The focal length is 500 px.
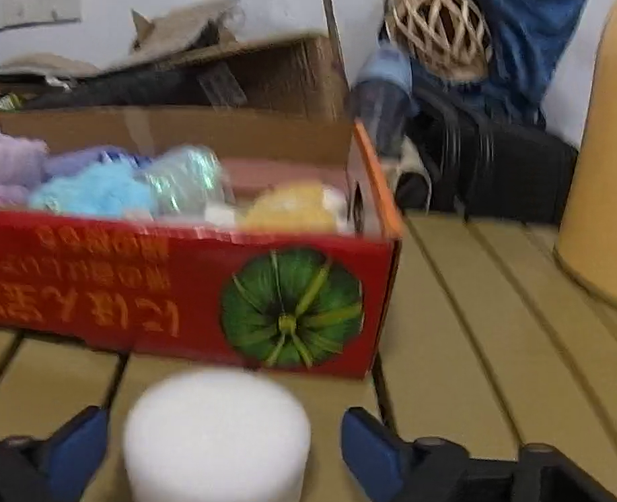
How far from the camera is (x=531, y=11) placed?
0.691 m

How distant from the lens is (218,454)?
0.431ft

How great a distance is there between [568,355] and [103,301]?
0.805 ft

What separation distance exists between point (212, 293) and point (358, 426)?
97mm

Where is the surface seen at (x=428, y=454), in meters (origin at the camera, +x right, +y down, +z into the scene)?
(0.025, 0.039, 0.091)

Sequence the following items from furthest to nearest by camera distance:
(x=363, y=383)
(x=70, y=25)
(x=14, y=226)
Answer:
(x=70, y=25)
(x=363, y=383)
(x=14, y=226)

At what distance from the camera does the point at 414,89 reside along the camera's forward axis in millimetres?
559

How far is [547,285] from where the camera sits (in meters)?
0.328

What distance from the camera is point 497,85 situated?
29.02 inches

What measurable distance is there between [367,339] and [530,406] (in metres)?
0.089

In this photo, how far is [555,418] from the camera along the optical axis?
0.676 feet

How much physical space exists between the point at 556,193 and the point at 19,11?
994mm

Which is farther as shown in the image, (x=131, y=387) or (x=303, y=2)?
(x=303, y=2)

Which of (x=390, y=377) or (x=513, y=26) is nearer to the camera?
(x=390, y=377)

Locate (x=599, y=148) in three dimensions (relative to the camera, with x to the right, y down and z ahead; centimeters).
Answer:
(21.3, -7.7, 31.4)

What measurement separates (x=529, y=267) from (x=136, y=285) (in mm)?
282

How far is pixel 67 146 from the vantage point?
0.390 metres

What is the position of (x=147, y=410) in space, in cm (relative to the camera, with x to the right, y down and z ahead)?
(-4.9, 4.9, 14.2)

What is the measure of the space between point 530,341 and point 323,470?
15.4 cm

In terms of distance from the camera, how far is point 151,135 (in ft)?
1.277

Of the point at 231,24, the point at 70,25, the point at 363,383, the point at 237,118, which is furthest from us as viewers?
the point at 70,25

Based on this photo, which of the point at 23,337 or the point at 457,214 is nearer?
the point at 23,337

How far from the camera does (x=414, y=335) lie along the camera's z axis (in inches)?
10.04
